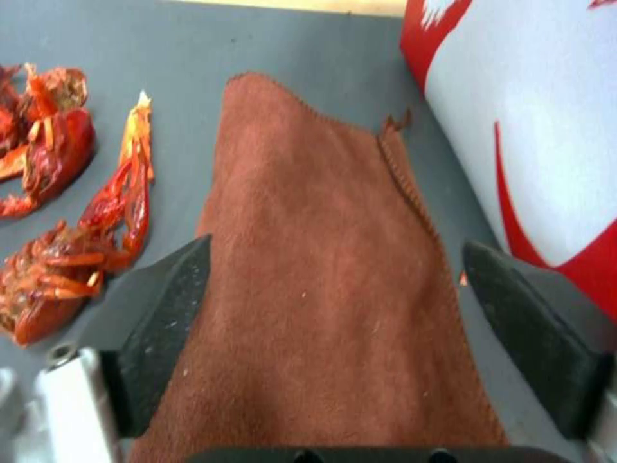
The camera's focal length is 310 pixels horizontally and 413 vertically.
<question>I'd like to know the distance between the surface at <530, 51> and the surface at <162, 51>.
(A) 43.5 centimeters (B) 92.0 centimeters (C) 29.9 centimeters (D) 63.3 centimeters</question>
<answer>C</answer>
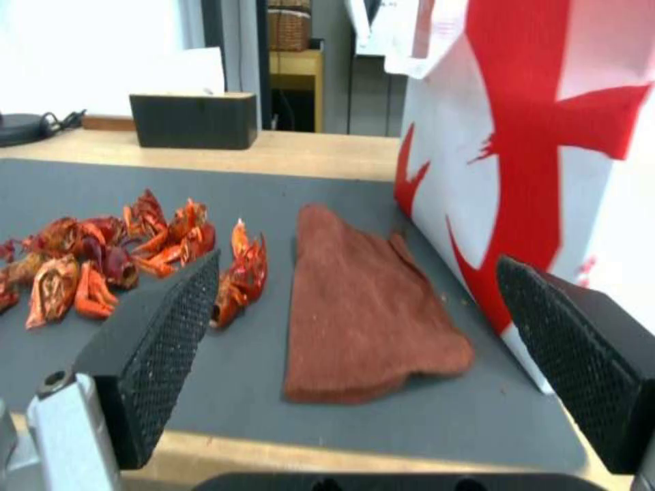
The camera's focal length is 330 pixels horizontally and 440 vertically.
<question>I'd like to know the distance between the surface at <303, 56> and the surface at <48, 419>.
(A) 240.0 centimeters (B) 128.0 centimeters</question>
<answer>A</answer>
